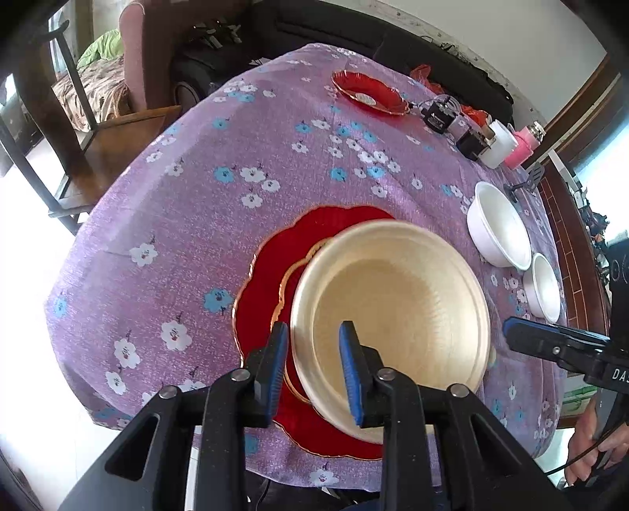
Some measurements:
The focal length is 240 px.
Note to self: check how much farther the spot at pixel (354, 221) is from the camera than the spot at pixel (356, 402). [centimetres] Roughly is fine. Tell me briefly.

13 cm behind.

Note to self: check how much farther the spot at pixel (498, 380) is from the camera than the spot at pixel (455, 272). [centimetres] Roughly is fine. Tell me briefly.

7 cm behind.

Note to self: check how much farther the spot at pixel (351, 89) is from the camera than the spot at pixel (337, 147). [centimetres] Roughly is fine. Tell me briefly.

9 cm behind.

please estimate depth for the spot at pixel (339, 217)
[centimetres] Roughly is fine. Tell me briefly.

19 cm, roughly.

